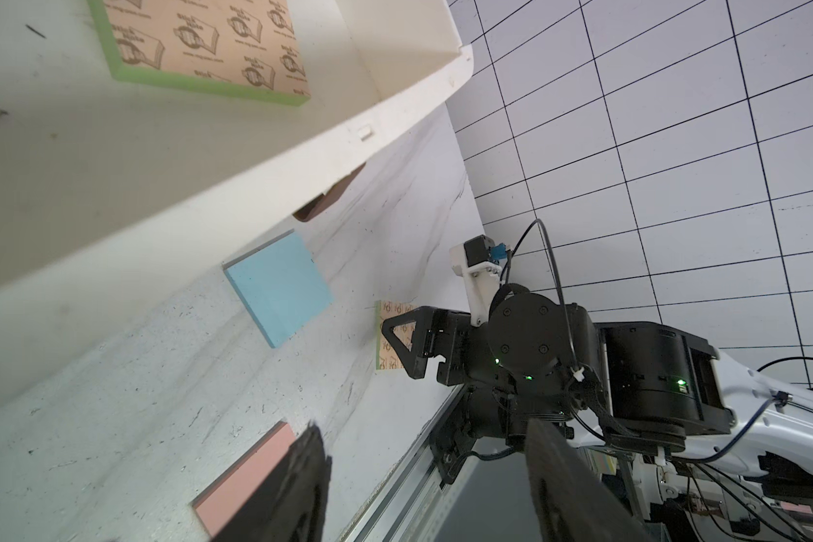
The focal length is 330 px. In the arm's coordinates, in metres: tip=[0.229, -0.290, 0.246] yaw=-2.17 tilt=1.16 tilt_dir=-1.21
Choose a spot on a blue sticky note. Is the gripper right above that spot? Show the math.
Blue sticky note: pixel (275, 278)
Spot straight below the gripper: (156, 409)
Gap right in the picture ~ 0.068 m
Gap up in the picture ~ 0.103 m
Picture right, in the arm's axes = (cos(yaw), sin(yaw)) = (cos(-2.17), sin(-2.17)) = (-0.564, -0.826)
Picture up, in the arm's axes = (-sin(yaw), cos(yaw)) = (0.826, -0.564)
Move = gap right * picture right + gap up * picture up = 0.068 * (-0.564, -0.826) + 0.103 * (0.826, -0.564) = (0.047, -0.114) m
Goal = tip + move = (0.229, -0.290) + (0.047, -0.114) = (0.276, -0.404) m
Distance to move = sqrt(0.047**2 + (-0.114)**2) = 0.123 m
Lined up (within 0.02 m)? 0.123 >= 0.02, so no
